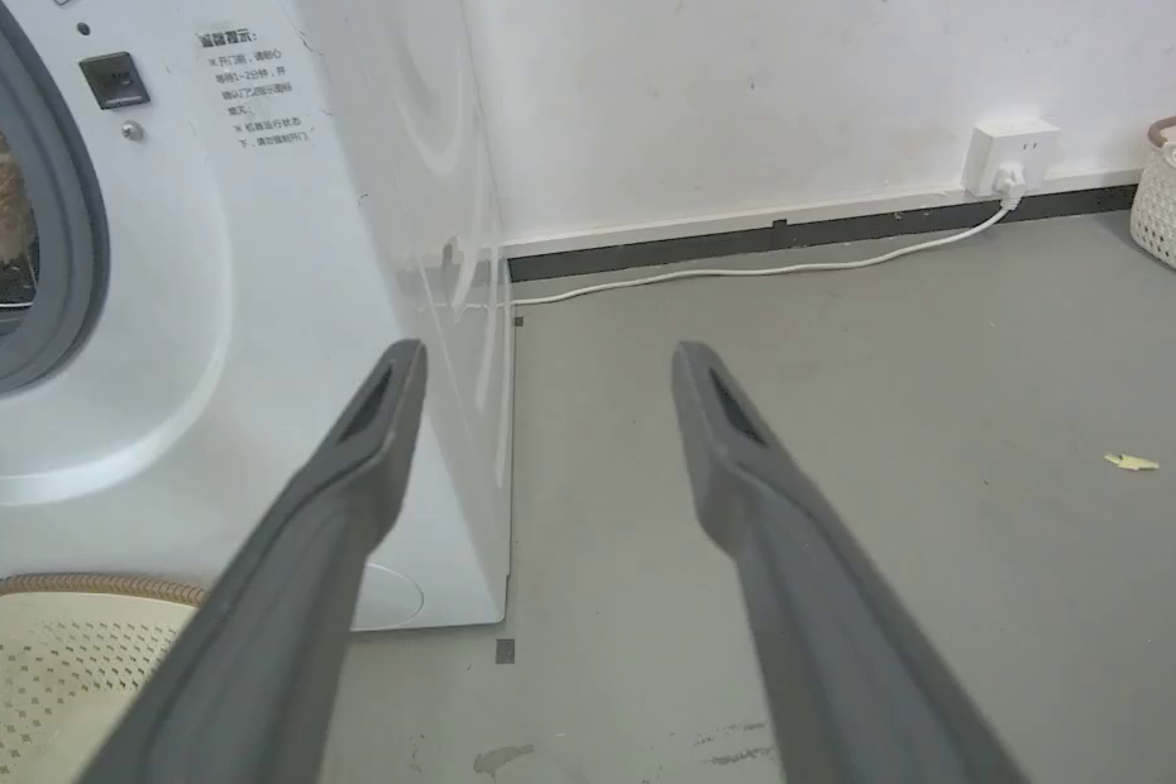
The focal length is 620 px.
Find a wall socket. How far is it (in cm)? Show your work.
Position in the image: (1009, 140)
Edge pixels: (967, 157), (1053, 157)
Span in the image = 1053 − 967 = 86 px
Physical span ≈ 10.7 cm
Depth = focal length × physical span ÷ span in the image = 620 × 10.7 ÷ 86 = 77.1 cm
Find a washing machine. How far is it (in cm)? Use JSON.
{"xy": [48, 415], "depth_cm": 38.6}
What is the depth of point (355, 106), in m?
0.268
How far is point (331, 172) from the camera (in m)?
0.265
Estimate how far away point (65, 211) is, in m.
0.296
